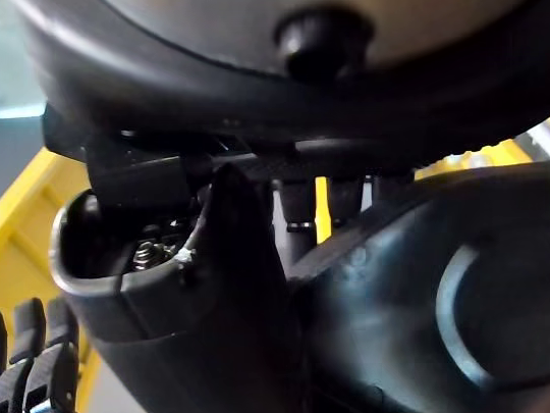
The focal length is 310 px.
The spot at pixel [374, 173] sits 3.6 inches from the camera.
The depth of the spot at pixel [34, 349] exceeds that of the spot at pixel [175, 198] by 5.1 inches.
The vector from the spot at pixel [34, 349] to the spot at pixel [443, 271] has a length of 9.5 inches.
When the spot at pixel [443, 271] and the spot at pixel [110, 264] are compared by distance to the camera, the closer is the spot at pixel [110, 264].
